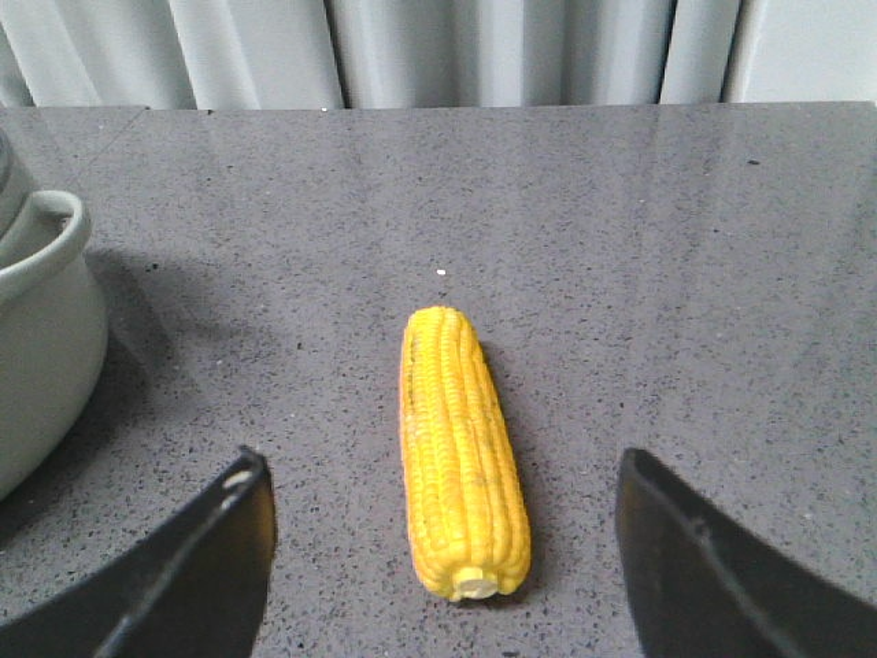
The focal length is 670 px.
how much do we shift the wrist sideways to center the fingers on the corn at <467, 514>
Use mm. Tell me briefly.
About 11mm to the right, I think.
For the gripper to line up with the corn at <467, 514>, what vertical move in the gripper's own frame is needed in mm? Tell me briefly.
Move 95mm down.
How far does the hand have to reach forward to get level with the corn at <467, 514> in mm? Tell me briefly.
120mm or so.
